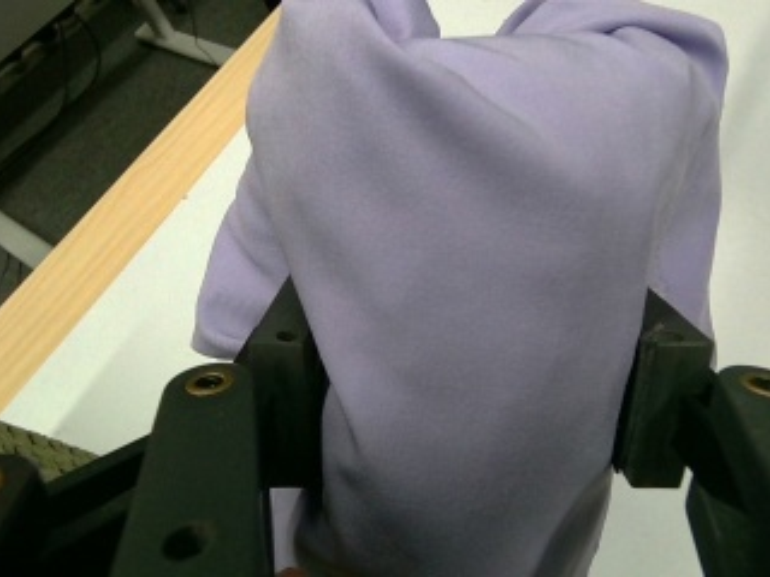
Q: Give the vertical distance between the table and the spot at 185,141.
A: Roughly 0.0 centimetres.
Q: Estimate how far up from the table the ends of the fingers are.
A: Roughly 16.6 centimetres.
